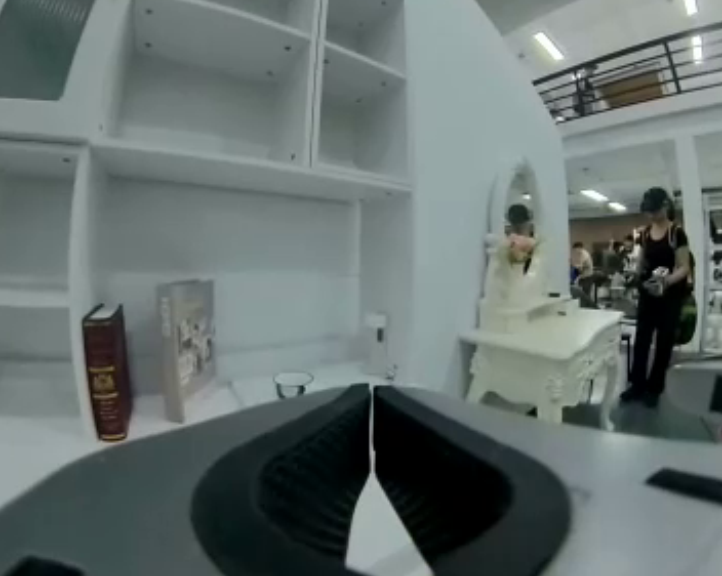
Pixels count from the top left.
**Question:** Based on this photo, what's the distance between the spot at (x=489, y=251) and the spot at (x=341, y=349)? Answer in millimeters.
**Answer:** 859 millimeters

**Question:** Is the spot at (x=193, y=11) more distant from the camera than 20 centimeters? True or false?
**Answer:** true

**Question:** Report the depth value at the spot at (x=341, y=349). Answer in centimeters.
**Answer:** 99.2 centimeters

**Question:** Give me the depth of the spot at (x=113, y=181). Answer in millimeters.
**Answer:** 581 millimeters

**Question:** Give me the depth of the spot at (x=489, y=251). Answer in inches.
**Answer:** 54.9 inches

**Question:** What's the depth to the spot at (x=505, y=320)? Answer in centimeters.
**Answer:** 129.0 centimeters

